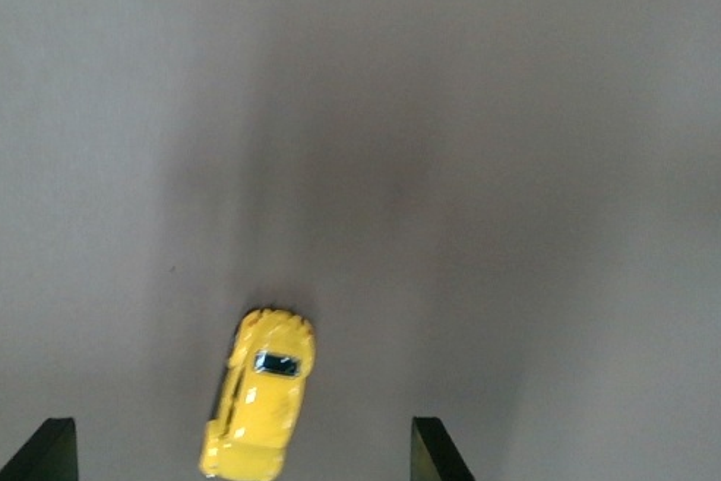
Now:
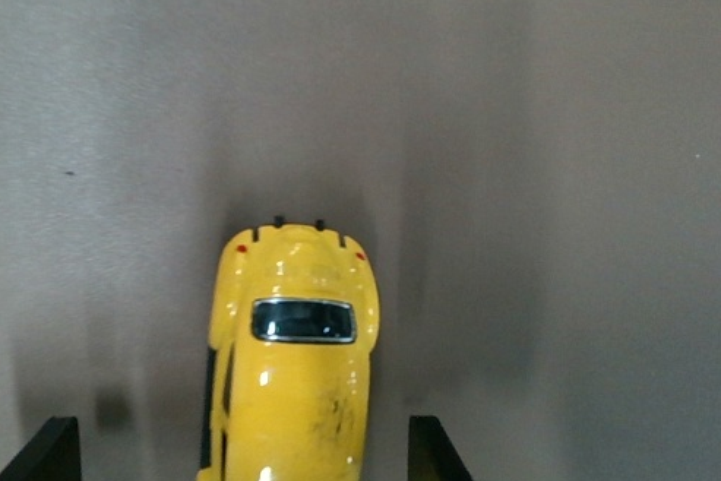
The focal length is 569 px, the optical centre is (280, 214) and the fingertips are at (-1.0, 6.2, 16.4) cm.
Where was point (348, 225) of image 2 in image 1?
[307, 311]
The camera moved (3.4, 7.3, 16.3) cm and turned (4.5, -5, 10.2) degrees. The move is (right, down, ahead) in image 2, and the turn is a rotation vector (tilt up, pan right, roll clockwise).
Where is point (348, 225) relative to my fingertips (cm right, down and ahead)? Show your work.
In image 1: (307, 311)
Lens distortion: small
Corrected for the turn = (307, 311) rotated by (-4.5, 5, -10.2) degrees = (379, 348)
Parallax in y = 348 - 225 = 123 px
Pixels from centre = 348 - 214 = 134 px
Depth = (focal length × move down - pixels from centre × move ahead) / parallax = (569 × 7.3 - 134 × 16.3) / 123 = (4153.7 - 2184.2) / 123 = 1969.5 / 123 = 16.0 cm
Right of the camera = (x - centre x) × depth / focal length = (348 - 280) × 16.0 / 569 = 1.9 cm
Down from the camera = (y - centre y) × depth / focal length = (225 - 214) × 16.0 / 569 = 0.3 cm
Offset = (right, down, depth) - fingertips = (1.9, 0.3, 16.0) - (-1.0, 6.2, 16.4) = (2.9, -5.9, -0.4) cm
If I closed now, would that point be between the fingertips? no
